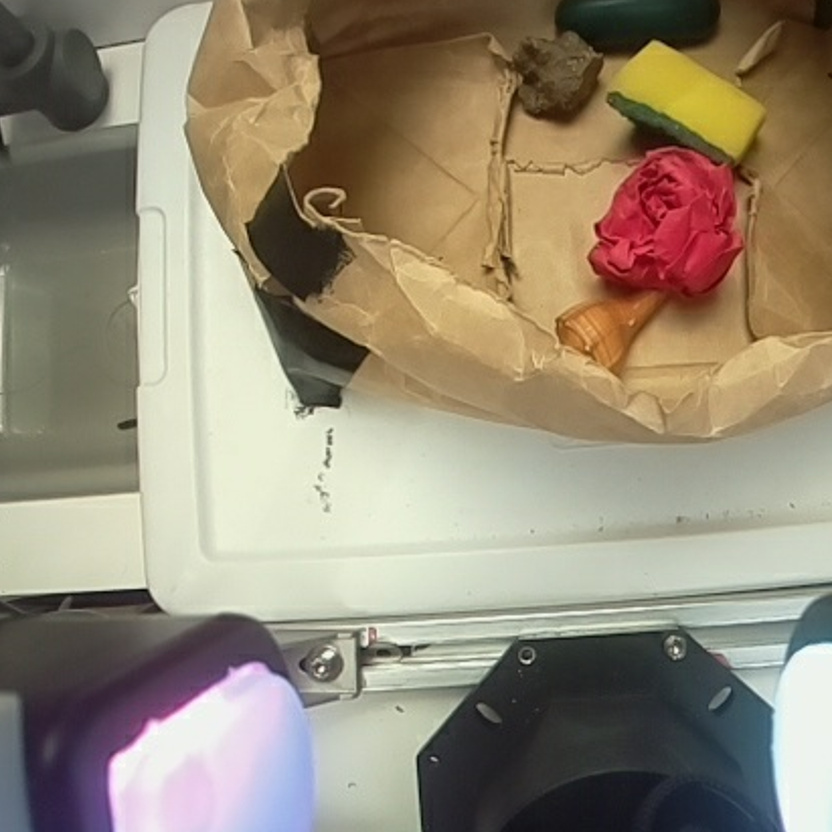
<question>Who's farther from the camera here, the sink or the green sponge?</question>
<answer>sink</answer>
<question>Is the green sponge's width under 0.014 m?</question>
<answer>no</answer>
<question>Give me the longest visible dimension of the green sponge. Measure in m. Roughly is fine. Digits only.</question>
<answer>0.06</answer>
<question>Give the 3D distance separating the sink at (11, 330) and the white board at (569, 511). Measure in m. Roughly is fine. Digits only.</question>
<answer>0.35</answer>
